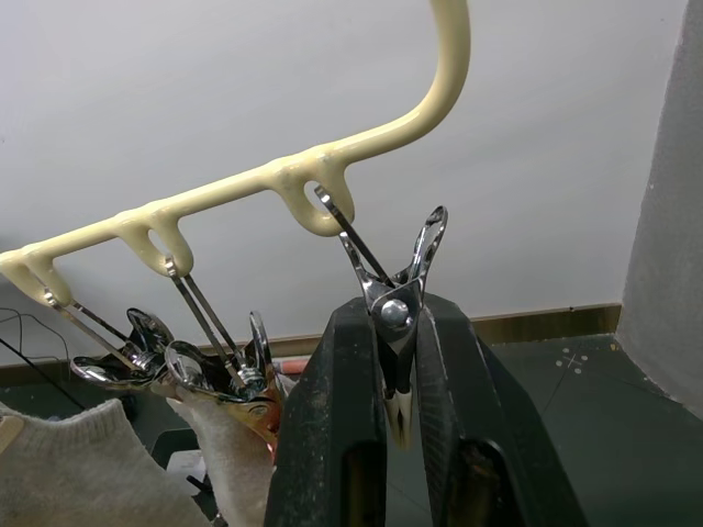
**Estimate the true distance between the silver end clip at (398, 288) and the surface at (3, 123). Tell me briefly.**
Best guess: 95.0cm.

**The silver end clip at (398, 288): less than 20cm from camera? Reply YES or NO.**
YES

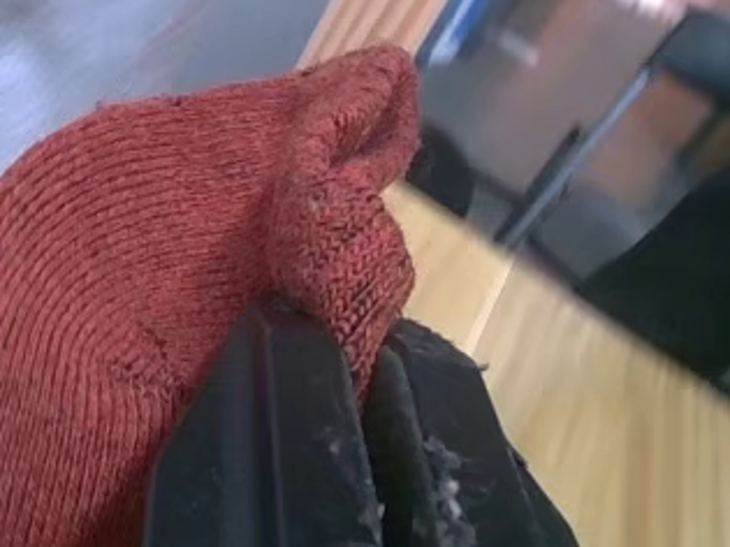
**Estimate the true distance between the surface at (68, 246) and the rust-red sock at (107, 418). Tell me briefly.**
Best guess: 1.8cm.

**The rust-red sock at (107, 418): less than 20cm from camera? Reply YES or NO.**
YES

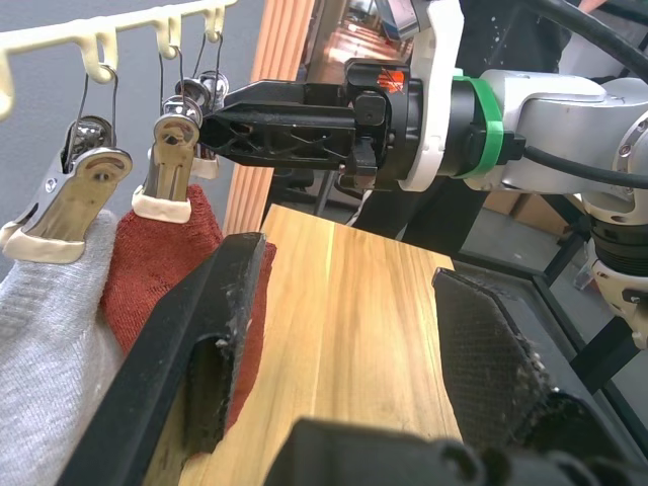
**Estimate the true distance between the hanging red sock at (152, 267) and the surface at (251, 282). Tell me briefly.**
Best guess: 8.5cm.

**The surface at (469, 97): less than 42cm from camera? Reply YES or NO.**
YES

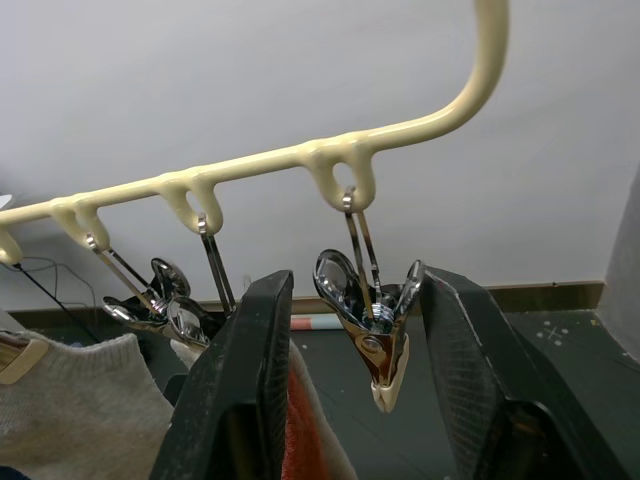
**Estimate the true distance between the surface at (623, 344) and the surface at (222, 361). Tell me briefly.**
Best guess: 109.9cm.

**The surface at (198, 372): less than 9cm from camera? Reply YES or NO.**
YES

